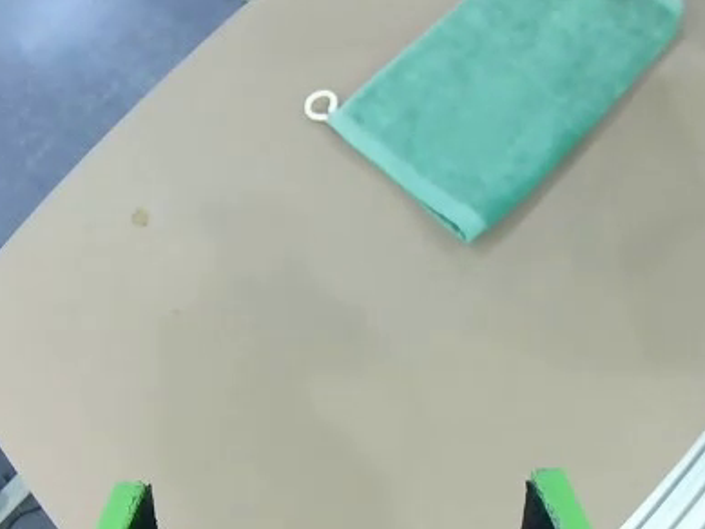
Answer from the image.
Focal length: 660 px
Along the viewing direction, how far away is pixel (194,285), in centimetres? Maybe 57.6 centimetres.
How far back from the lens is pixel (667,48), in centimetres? Pixel (667,48) sits about 57.5 centimetres away.
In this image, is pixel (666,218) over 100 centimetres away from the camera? no
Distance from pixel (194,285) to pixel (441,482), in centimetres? Estimated: 27.3 centimetres.
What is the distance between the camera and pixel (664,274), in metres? The depth is 0.519 metres.
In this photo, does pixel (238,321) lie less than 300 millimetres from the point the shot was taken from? no
